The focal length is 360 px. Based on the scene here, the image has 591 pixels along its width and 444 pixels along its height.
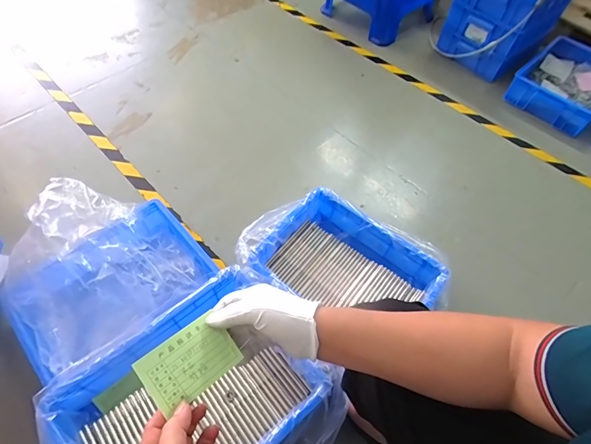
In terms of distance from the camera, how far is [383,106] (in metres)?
1.44

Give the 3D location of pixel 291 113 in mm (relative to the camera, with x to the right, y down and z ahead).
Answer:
(-17, -402, 1342)

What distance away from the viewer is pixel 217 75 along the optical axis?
5.099ft

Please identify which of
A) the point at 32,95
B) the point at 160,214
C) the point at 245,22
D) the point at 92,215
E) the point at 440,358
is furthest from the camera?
the point at 245,22

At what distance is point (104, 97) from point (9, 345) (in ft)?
3.28

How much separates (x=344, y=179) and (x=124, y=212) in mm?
653

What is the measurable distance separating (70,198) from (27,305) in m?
0.26

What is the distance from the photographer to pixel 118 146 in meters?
1.22

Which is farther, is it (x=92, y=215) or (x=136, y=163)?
(x=136, y=163)

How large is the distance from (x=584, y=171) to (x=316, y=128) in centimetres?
88.1

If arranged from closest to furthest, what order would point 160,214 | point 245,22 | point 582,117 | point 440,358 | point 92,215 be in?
point 440,358 → point 92,215 → point 160,214 → point 582,117 → point 245,22

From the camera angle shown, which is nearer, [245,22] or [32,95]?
[32,95]

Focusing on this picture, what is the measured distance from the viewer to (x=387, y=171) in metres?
1.21

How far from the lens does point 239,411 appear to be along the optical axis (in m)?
0.65

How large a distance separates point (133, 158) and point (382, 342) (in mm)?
1097

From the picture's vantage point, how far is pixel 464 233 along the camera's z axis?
1.04 meters

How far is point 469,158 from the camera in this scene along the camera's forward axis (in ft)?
3.98

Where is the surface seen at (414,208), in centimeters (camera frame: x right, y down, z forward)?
(36.2, -4.2, 109.7)

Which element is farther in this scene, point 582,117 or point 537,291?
point 582,117

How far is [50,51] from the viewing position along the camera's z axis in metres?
1.59

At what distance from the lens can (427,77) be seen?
1.65 m

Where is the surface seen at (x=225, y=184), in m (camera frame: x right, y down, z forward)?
(-0.239, -0.128, 1.235)

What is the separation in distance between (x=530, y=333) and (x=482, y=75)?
1.51 m
